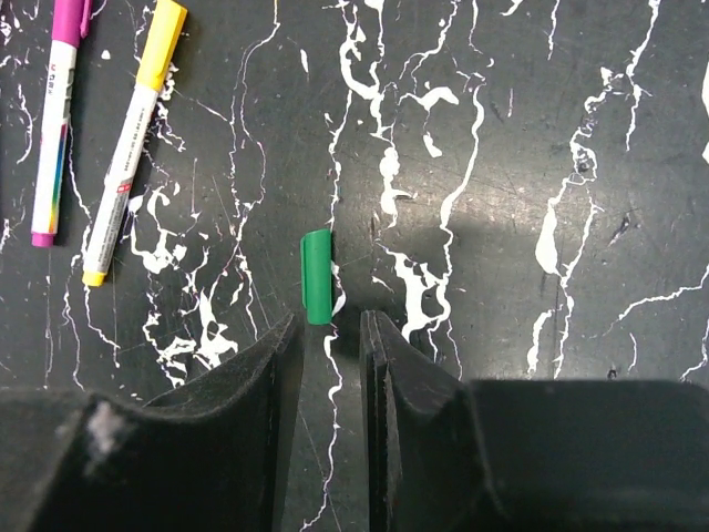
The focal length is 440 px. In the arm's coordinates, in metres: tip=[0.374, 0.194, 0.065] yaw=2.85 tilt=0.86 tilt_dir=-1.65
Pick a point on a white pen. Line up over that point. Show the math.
White pen: at (168, 19)
Spot straight below the gripper: (359, 302)
Gap right in the picture: about -0.084 m
Gap up in the picture: about 0.126 m
Picture right, in the arm's axes = (cos(yaw), sin(yaw)) = (cos(2.85), sin(2.85)) = (-0.958, 0.287)
Picture up, in the arm's axes = (-sin(yaw), cos(yaw)) = (-0.287, -0.958)
Move = gap right * picture right + gap up * picture up = -0.084 * (-0.958, 0.287) + 0.126 * (-0.287, -0.958) = (0.044, -0.145) m
New position = tip + move = (0.374, 0.194) + (0.044, -0.145) = (0.418, 0.049) m
Length of the move = sqrt(0.044^2 + (-0.145)^2) = 0.152 m
Lined up already (within 0.02 m)? 0.152 >= 0.02, so no
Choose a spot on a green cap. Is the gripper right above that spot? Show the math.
Green cap: at (316, 244)
Spot straight below the gripper: (359, 302)
Gap right in the picture: about -0.016 m
Gap up in the picture: about 0.025 m
Picture right, in the arm's axes = (cos(yaw), sin(yaw)) = (cos(2.85), sin(2.85)) = (-0.958, 0.287)
Picture up, in the arm's axes = (-sin(yaw), cos(yaw)) = (-0.287, -0.958)
Move = gap right * picture right + gap up * picture up = -0.016 * (-0.958, 0.287) + 0.025 * (-0.287, -0.958) = (0.008, -0.029) m
New position = tip + move = (0.374, 0.194) + (0.008, -0.029) = (0.382, 0.165) m
Length of the move = sqrt(0.008^2 + (-0.029)^2) = 0.030 m
Lined up (within 0.02 m)? 0.030 >= 0.02, so no
